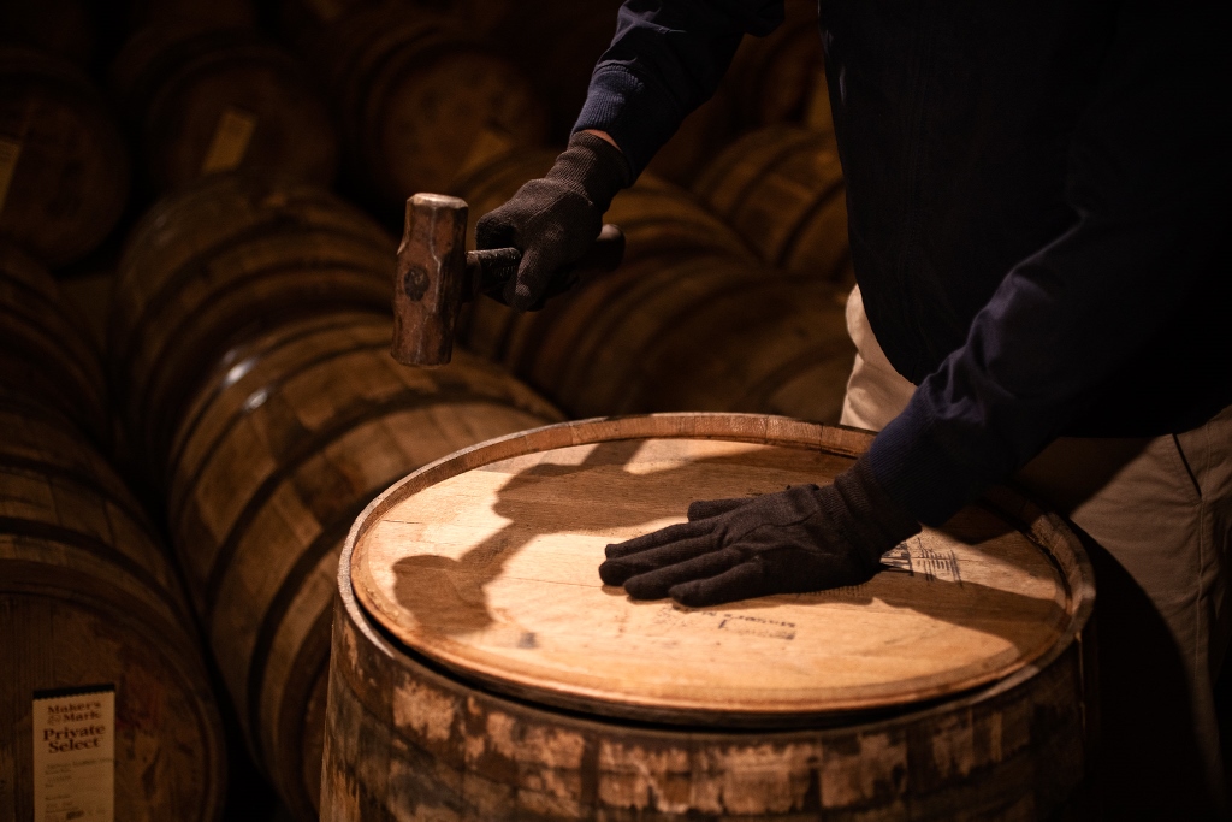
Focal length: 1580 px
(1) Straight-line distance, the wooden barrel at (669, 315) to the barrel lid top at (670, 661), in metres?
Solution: 1.09 meters
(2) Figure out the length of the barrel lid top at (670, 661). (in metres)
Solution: 0.58 meters
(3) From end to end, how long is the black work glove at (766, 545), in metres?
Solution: 0.25 meters
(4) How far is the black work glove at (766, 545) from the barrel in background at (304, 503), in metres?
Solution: 0.75 meters
